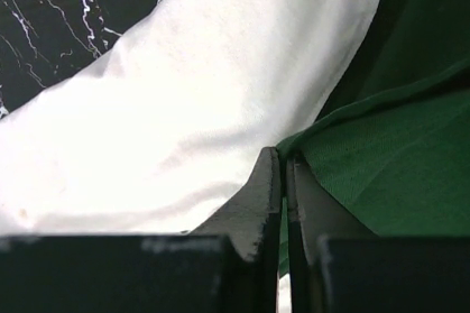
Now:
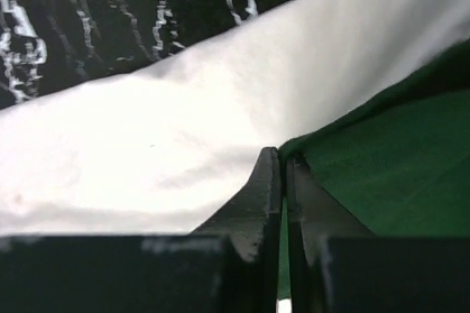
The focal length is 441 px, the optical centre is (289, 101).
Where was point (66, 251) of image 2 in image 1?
on the gripper
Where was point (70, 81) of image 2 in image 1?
[28, 89]
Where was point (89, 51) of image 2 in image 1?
[34, 51]
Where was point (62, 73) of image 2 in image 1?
[18, 79]
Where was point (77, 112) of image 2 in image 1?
[41, 116]
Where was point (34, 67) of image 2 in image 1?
out of view
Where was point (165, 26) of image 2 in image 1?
[90, 13]
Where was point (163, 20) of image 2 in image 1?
[87, 7]
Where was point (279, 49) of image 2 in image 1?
[201, 17]
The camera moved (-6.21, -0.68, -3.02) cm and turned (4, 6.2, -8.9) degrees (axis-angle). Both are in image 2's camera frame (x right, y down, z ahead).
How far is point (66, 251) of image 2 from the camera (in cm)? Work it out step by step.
Match in image 1: it moves with the camera, so can't triangulate
Depth ≈ 3.4 cm
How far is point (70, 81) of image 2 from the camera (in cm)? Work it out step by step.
Match in image 1: (28, 89)
Lens distortion: small
Corrected for the turn = (28, 89) rotated by (-4, -6.2, 8.9) degrees = (-37, 73)
Disparity in x = -37 - 70 = -107 px
Pixels from centre = -37 - 289 = -326 px
Depth = (focal length × move right - pixels from centre × move ahead) / disparity = (441 × (-6.21) - (-326) × (-3.02)) / (-107) = (-2738.61 - 984.52) / (-107) = -3723.13 / (-107) = 34.8 cm
